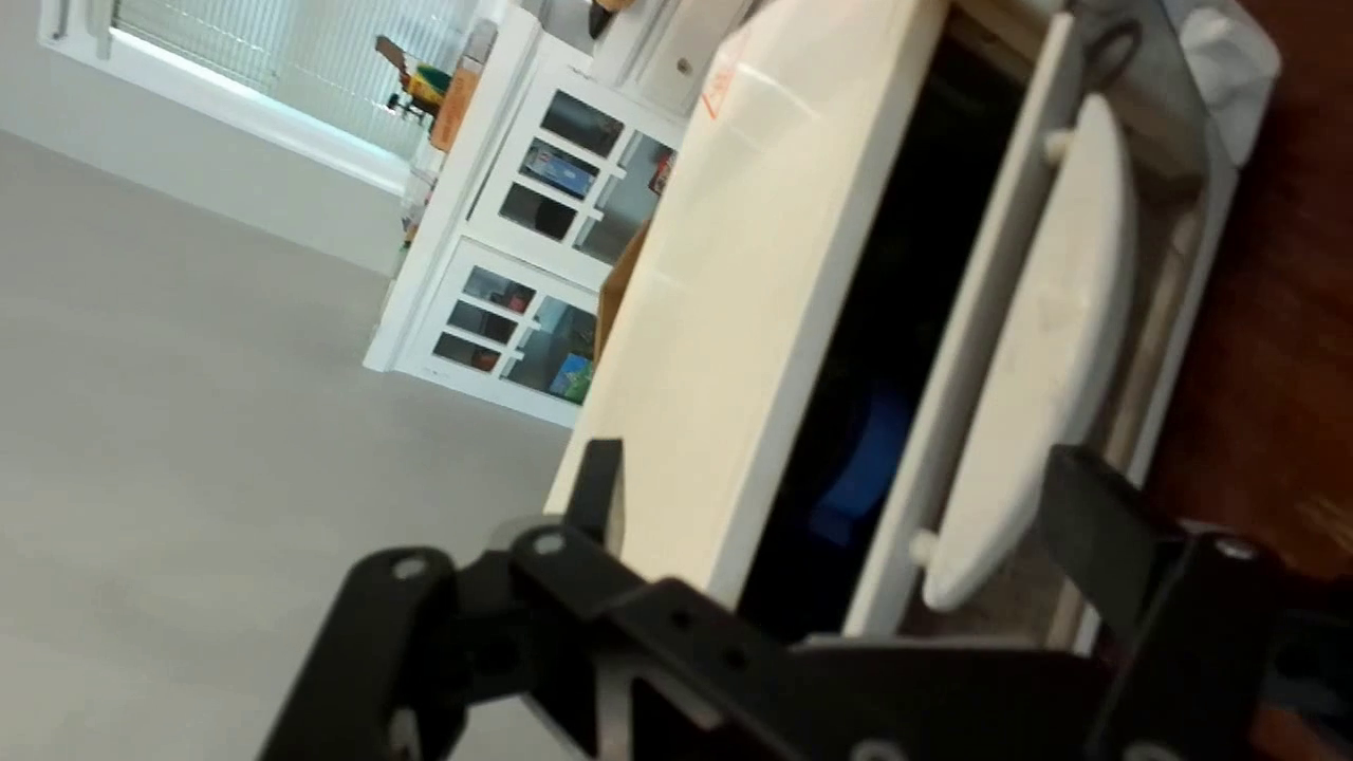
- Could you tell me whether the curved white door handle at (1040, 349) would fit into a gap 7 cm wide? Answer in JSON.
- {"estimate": true}
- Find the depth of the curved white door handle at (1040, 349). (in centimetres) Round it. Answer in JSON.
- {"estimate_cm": 19}
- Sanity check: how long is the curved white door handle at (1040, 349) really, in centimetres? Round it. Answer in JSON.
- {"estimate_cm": 12}
